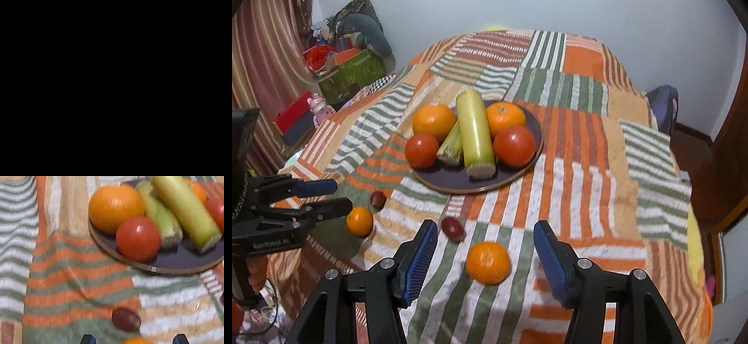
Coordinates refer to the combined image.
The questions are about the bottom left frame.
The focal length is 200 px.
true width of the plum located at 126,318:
2.5 cm
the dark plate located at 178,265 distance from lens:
21.0 cm
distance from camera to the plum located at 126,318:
16.4 cm
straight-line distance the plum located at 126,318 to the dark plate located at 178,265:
8.6 cm
